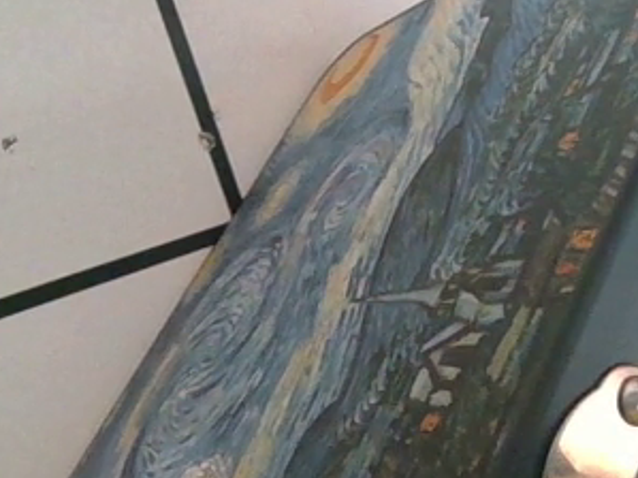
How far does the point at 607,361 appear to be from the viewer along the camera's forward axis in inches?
2.96

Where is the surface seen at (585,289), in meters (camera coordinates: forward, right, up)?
(0.075, 0.025, -0.005)

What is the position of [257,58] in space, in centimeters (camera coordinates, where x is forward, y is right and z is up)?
(20.6, -1.4, 4.3)

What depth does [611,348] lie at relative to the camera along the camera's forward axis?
76 millimetres

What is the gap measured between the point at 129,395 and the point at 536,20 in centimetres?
11.4

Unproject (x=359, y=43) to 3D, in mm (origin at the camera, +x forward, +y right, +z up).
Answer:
(201, 10, 45)

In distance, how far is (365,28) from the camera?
219 millimetres

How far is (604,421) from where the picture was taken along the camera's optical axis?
0.074 metres

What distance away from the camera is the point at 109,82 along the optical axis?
0.630ft

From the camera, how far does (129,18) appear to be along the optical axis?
0.638 feet

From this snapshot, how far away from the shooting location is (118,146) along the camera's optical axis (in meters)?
0.191

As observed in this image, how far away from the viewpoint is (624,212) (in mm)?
78

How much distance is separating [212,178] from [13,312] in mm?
51

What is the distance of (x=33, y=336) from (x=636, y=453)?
138mm

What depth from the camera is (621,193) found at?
0.257ft
